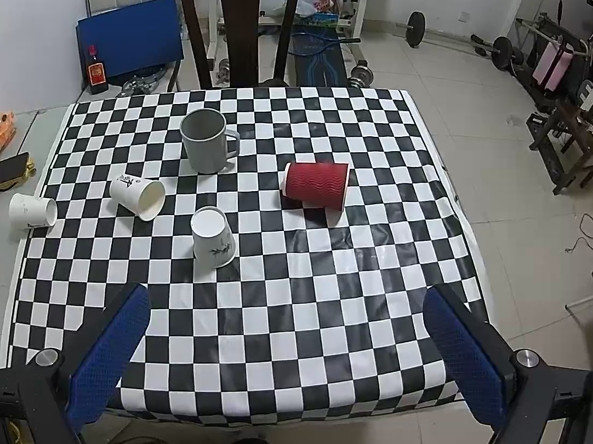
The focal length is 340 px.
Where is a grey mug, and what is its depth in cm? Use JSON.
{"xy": [206, 142], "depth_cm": 56.0}
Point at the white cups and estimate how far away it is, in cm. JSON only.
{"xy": [212, 240], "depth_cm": 46.8}
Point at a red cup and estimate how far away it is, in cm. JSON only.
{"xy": [316, 188], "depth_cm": 55.5}
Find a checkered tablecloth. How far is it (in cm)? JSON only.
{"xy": [289, 311], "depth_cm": 48.9}
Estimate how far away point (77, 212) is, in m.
0.56
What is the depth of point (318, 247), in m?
0.56
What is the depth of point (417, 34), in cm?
227.6
